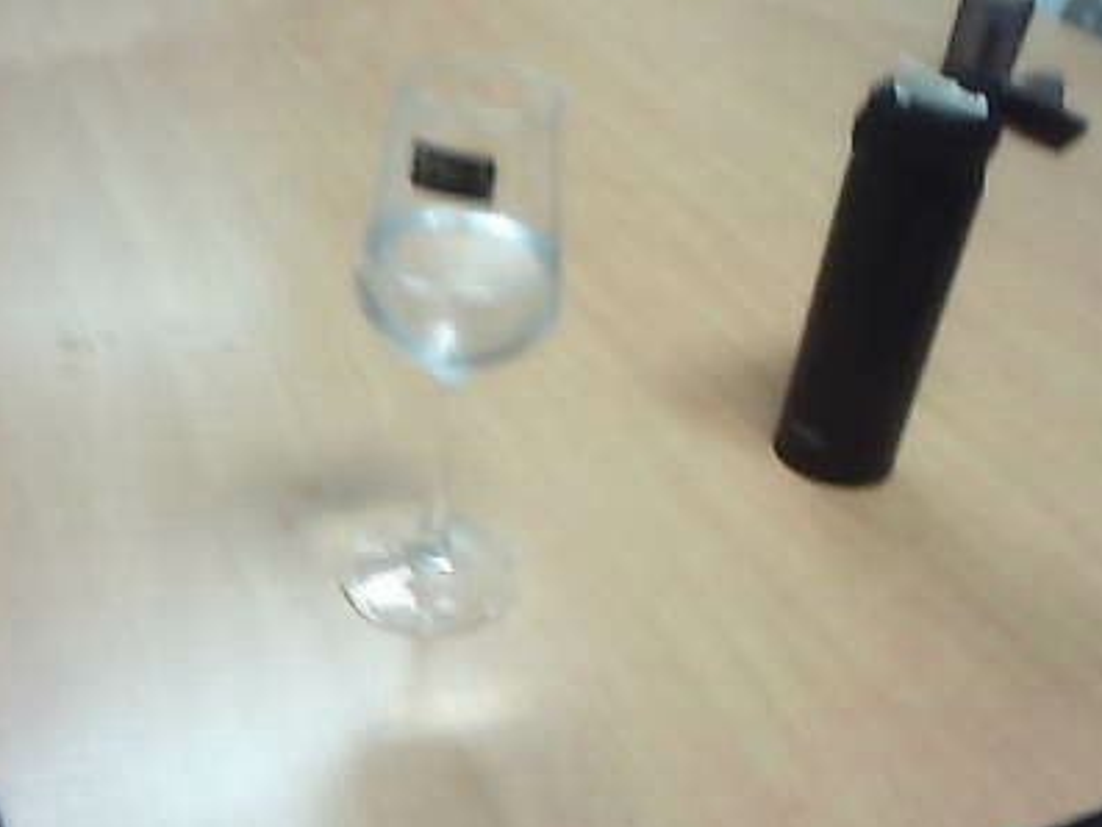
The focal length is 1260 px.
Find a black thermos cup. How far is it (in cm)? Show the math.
Position in the image: (925, 131)
Opposite edges: (836, 210), (960, 249)
Apparent size = sqrt((960 - 836)^2 + (249 - 210)^2) = 130 px
Real size: about 6.0 cm
Depth = focal length * real size / apparent size = 1260 * 6.0 / 130 = 58.2 cm
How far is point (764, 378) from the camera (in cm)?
73.3
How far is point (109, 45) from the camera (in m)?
1.049
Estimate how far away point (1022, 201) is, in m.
1.060
